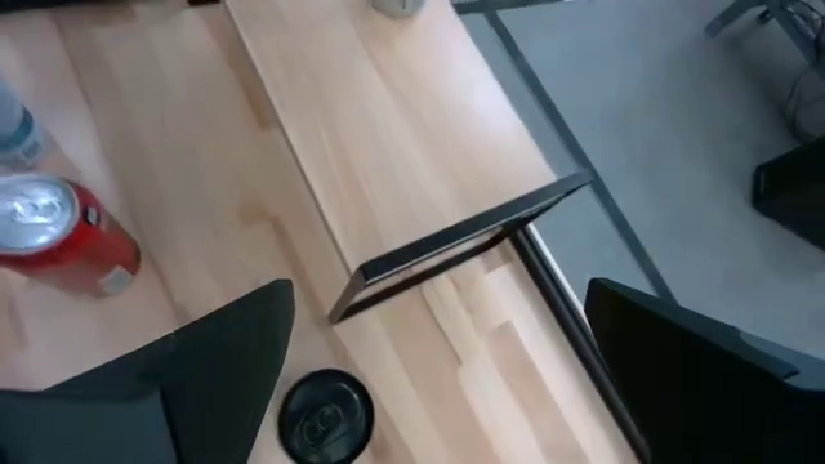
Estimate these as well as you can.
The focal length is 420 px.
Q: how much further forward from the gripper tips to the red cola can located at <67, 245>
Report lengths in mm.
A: 143
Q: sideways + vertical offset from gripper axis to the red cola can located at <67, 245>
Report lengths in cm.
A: 22.6 to the left, 4.5 down
